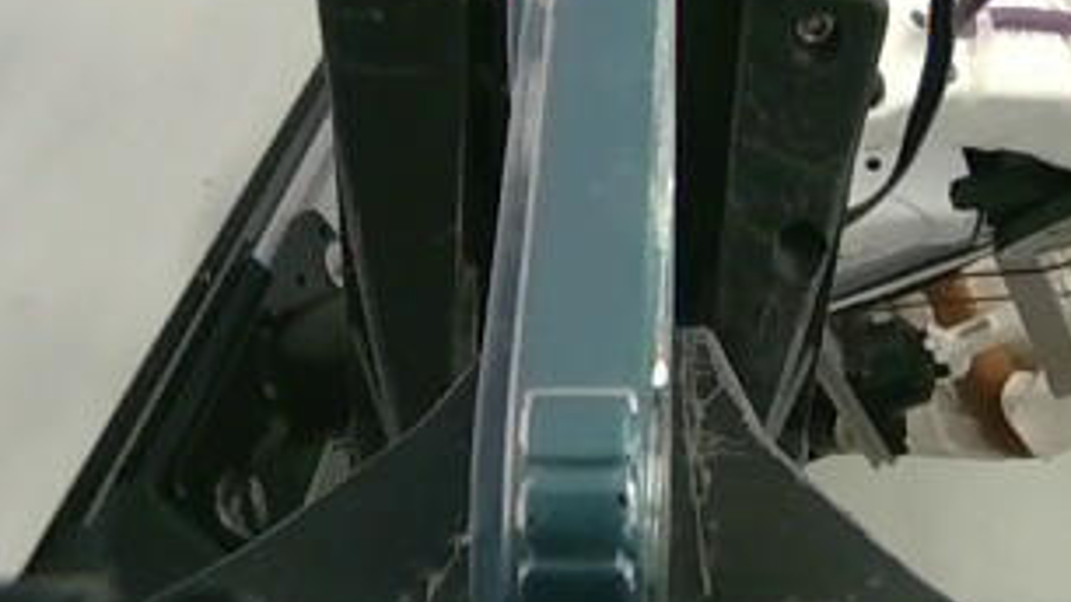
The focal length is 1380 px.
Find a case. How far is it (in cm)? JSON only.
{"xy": [593, 141], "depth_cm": 9.6}
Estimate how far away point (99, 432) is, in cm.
54.4
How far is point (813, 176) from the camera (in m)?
0.22
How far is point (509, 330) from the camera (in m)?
0.09
